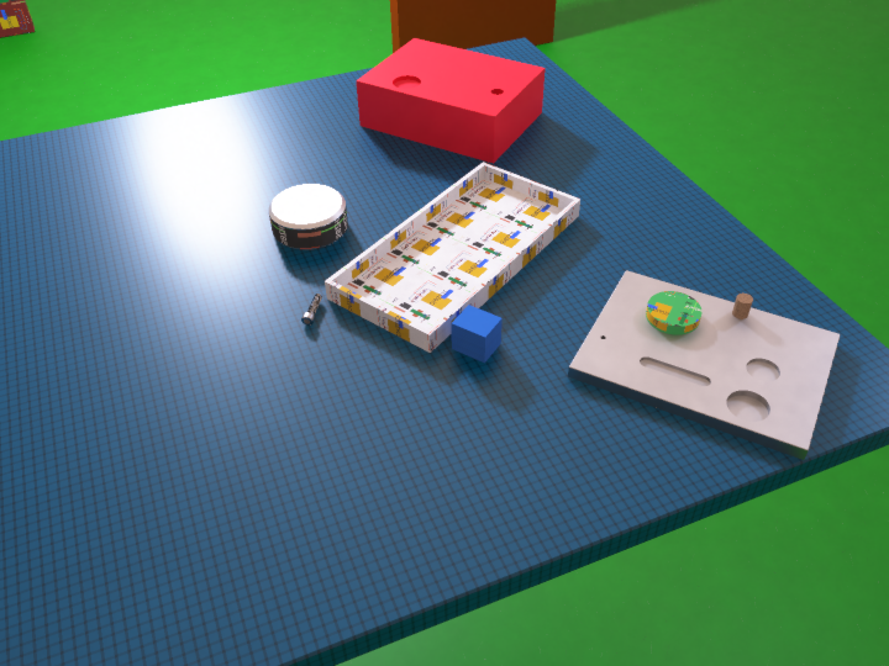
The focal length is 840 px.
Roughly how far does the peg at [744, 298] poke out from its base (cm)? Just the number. 2.0
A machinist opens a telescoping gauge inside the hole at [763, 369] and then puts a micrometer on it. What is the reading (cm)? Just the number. 3.0
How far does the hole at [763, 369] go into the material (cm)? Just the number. 0.4
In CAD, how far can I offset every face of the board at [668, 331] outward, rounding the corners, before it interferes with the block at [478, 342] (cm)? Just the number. 7.3
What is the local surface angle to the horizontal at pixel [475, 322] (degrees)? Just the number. 0
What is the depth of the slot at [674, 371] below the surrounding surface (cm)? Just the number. 0.4
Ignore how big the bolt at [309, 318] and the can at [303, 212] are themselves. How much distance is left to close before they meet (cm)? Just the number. 8.2
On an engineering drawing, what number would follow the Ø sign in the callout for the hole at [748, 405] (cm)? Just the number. 3.7
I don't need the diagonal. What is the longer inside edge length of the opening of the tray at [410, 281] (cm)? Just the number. 26.7
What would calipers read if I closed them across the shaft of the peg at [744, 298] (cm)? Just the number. 1.5
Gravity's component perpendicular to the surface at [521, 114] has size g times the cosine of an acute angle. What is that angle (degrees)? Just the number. 90
